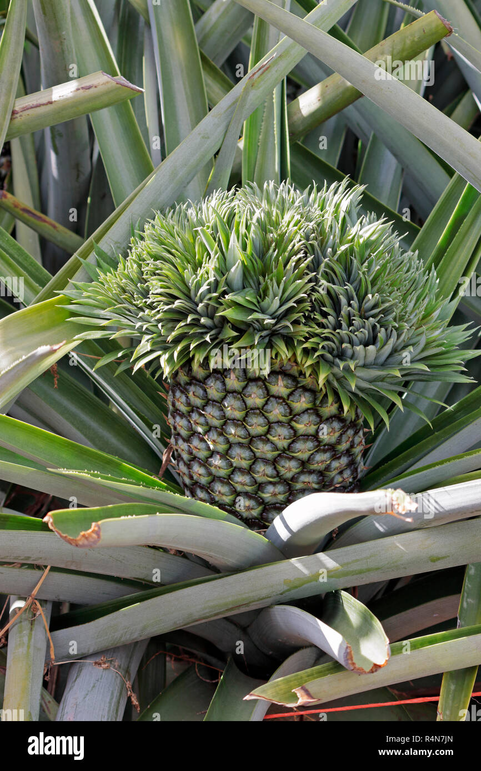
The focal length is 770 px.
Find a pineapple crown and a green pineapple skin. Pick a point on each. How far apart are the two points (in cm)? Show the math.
Pineapple crown: pixel (278, 295), depth ≈ 47.7 cm
Green pineapple skin: pixel (260, 440), depth ≈ 51.8 cm
Offset across the image ≈ 9.3 cm
Depth offset = 51.8 - 47.7 = 4.1 cm
Distance = √(offset across the image² + depth offset²) = √(9.3² + 4.1²) = 10.2 cm
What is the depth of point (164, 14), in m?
0.620
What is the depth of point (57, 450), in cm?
47.4
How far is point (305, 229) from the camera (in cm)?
49.5
